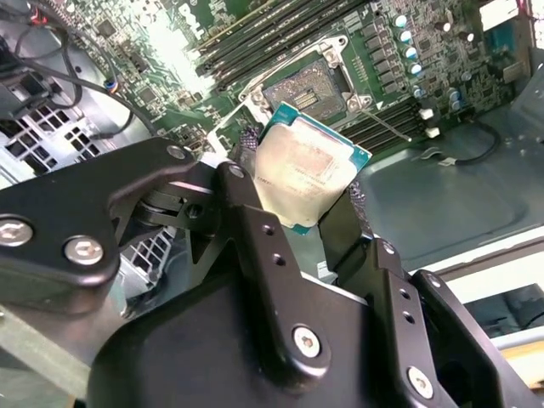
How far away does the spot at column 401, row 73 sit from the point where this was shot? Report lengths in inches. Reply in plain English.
Along the camera's viewing axis, the spot at column 401, row 73 is 11in out.

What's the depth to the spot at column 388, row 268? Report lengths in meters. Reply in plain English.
The spot at column 388, row 268 appears at a camera distance of 0.11m.

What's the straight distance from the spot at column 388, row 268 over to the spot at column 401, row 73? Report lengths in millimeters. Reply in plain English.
Between the spot at column 388, row 268 and the spot at column 401, row 73, the distance is 229mm.

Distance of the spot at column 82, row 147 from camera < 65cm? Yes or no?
yes

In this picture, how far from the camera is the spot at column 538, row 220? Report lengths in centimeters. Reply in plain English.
In camera coordinates, the spot at column 538, row 220 has a depth of 20cm.

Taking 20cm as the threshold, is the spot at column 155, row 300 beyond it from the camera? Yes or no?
yes

